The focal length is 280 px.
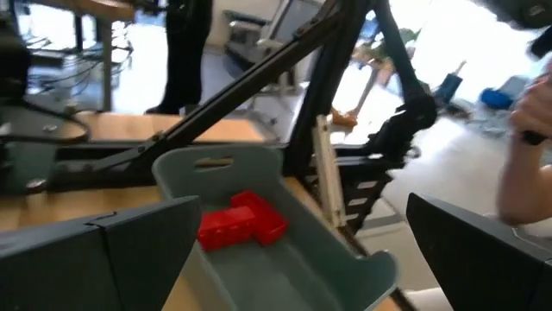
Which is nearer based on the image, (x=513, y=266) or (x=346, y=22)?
(x=513, y=266)

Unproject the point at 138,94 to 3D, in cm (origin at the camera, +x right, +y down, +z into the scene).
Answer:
(-108.6, -48.9, 214.8)

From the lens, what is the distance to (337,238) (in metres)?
0.267

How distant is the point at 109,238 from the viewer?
0.208 ft

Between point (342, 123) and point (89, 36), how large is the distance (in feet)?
8.604

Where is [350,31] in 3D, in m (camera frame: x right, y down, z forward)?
(0.084, -0.148, 0.326)

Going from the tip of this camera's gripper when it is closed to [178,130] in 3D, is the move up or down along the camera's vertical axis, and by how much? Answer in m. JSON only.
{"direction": "up", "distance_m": 0.049}

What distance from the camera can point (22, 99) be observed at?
0.271 meters

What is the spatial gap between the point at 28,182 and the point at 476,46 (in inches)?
208.51

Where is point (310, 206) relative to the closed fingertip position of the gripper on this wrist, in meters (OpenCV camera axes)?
(0.034, 0.048, 0.274)

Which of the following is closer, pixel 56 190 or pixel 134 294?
pixel 134 294

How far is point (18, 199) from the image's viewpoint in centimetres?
25.8

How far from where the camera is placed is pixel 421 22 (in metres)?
4.394

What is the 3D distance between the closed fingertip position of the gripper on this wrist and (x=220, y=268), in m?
0.182

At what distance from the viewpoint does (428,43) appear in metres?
4.462

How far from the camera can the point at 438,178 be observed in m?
2.641

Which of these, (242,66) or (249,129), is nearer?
(249,129)

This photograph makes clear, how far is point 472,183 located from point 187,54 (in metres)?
2.867

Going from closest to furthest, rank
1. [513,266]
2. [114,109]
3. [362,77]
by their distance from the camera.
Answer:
[513,266] < [114,109] < [362,77]

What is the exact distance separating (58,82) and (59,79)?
0.93 inches

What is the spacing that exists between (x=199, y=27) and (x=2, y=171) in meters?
1.409

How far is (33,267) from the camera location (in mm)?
44

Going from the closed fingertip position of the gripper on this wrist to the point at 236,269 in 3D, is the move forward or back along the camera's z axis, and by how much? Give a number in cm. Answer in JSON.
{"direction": "forward", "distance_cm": 15.1}

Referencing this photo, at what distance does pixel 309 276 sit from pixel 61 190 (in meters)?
0.263

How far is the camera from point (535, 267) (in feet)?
0.192

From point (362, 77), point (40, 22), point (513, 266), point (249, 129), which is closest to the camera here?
point (513, 266)

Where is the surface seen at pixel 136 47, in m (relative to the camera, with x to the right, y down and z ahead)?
(-1.543, -1.192, 3.006)
